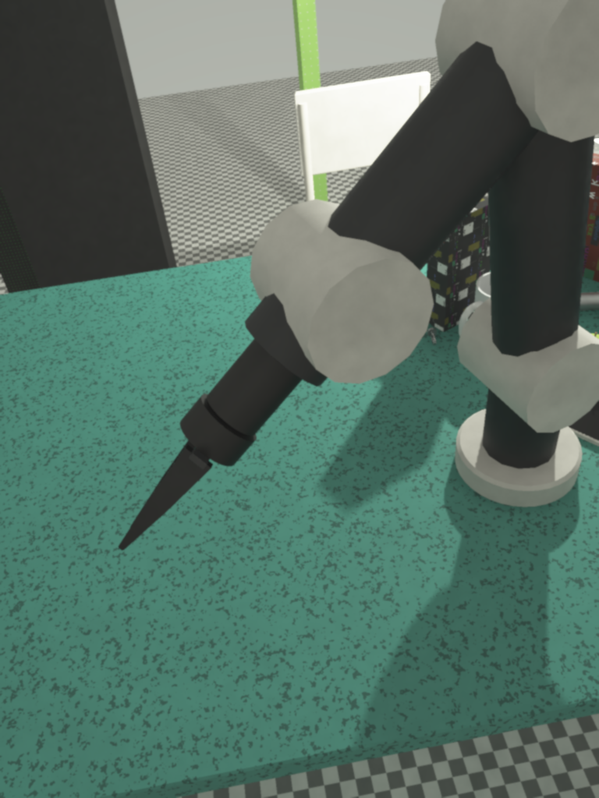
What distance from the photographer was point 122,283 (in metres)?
1.239

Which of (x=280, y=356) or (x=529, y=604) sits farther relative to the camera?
(x=529, y=604)

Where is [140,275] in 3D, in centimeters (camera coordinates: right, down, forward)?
(-29.2, -22.7, 125.4)

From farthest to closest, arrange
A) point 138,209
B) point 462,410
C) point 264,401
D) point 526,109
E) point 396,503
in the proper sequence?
point 138,209 > point 462,410 > point 396,503 > point 264,401 > point 526,109

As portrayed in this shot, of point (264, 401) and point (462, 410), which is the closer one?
point (264, 401)

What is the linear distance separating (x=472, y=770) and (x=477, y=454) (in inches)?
35.73

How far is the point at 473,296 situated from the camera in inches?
40.84

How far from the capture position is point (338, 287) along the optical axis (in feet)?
1.590

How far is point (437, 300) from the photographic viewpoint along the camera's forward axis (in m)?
1.018

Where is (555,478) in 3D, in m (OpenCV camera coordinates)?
(0.286, 0.088, 0.760)

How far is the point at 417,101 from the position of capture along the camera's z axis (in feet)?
6.953

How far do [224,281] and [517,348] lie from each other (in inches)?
26.13

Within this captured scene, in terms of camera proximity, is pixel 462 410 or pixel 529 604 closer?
pixel 529 604

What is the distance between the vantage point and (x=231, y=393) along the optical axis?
562 millimetres

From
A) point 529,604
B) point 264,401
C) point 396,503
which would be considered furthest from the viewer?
point 396,503

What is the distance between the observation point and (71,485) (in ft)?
2.845

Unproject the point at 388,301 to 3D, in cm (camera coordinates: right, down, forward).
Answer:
(6.6, -7.3, 51.2)

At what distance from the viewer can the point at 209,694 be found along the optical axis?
64.4 cm

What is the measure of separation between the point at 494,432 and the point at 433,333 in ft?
0.962

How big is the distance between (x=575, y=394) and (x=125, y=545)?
462 mm

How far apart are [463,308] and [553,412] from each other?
0.379 metres

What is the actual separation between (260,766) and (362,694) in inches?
4.31

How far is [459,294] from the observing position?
1.015 meters
